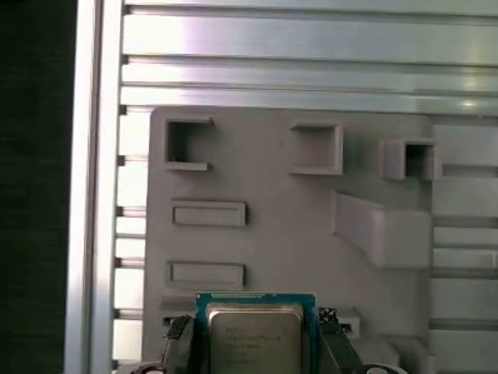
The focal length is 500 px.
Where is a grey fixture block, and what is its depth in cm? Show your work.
Location: (394, 239)
Edges: (374, 265), (386, 209)
Span in pixels = √((386 - 374)² + (265 - 209)²) = 57 px
Real span ≈ 2.8 cm
Depth = focal length × real span / span in pixels = 500 × 2.8 / 57 = 24.6 cm
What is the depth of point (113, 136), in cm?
38.8
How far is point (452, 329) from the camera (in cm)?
38.1
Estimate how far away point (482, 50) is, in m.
0.388
